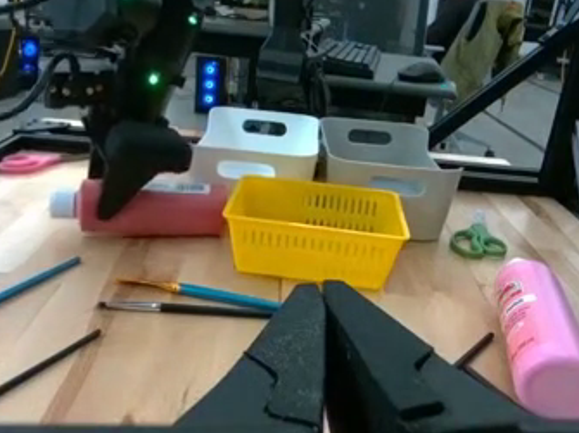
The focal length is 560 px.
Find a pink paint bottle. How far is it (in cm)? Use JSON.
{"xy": [555, 368], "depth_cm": 32.3}
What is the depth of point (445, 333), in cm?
41.5
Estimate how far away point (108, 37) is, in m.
0.417
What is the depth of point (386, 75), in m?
1.171
